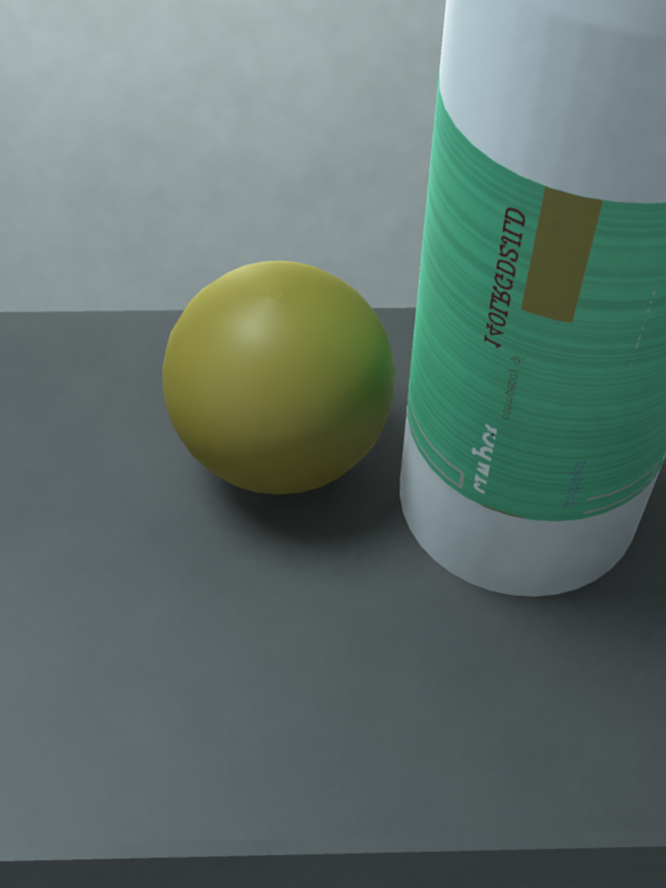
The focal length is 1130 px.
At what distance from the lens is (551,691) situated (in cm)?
32.0

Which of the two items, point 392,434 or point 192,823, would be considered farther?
point 392,434

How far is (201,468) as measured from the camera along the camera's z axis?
0.367m

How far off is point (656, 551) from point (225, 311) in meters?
0.151

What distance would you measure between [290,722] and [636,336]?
0.467 ft

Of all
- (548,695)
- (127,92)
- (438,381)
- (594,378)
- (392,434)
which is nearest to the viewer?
(594,378)

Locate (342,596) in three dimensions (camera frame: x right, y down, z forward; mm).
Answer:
(3, 45, 338)

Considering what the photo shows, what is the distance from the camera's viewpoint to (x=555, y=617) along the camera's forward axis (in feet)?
1.098

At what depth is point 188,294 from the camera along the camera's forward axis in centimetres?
114.3

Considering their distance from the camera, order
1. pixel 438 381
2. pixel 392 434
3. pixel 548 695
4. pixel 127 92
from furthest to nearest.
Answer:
pixel 127 92 > pixel 392 434 > pixel 548 695 > pixel 438 381

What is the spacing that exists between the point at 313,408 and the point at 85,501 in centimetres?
9.1

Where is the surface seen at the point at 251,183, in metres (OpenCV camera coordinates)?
(-0.075, -0.241, 1.048)

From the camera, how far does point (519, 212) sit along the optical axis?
0.761ft

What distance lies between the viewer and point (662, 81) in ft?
0.654

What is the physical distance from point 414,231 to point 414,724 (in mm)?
869

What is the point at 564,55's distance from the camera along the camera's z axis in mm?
202

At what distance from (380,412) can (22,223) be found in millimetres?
792

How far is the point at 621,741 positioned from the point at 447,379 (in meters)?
0.113

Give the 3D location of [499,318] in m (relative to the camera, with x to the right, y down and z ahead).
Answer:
(0.038, -0.028, 0.256)

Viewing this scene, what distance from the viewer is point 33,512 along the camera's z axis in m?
0.356

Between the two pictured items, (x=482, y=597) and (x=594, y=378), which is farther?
(x=482, y=597)

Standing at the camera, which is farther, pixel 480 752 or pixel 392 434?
pixel 392 434

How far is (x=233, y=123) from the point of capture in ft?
3.258
